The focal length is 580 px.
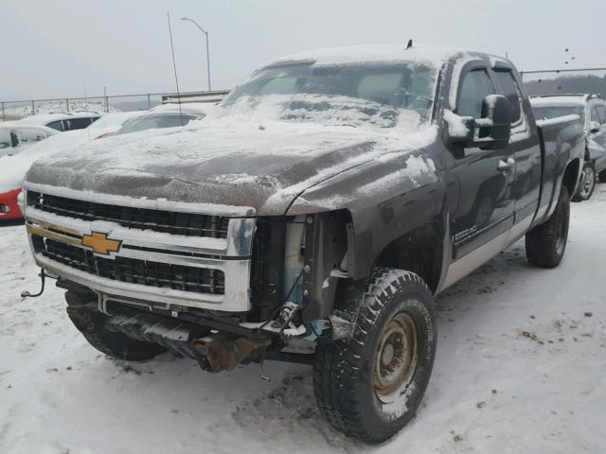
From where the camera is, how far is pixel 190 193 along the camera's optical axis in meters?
2.45

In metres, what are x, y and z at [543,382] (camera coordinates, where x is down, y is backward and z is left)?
(0.95, -3.51, -1.46)

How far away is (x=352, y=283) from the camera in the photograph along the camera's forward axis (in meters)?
2.69

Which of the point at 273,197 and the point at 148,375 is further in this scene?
the point at 148,375

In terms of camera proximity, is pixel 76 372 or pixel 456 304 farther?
pixel 456 304

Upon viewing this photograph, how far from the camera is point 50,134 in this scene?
37.4ft

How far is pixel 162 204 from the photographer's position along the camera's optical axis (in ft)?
8.09

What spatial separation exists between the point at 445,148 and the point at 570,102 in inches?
329

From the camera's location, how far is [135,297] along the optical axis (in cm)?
266

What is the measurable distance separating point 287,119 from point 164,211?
1.48 meters

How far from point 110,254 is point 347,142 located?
4.25 ft

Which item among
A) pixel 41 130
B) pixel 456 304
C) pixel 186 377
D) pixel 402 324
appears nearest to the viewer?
pixel 402 324

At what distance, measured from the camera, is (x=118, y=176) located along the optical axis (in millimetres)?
2686

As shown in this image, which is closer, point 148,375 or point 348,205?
point 348,205

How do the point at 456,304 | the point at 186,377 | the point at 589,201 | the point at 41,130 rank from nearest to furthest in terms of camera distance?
the point at 186,377
the point at 456,304
the point at 589,201
the point at 41,130

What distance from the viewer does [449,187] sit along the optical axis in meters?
3.35

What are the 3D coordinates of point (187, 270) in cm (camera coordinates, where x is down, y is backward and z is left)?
(19, -253, 50)

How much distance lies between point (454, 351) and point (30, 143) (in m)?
10.2

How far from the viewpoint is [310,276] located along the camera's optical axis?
246 centimetres

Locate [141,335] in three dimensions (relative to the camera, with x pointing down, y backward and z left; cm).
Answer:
(54, -286, 80)

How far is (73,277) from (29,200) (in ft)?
2.02

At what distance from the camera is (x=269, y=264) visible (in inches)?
98.7

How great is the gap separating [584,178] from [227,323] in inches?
342
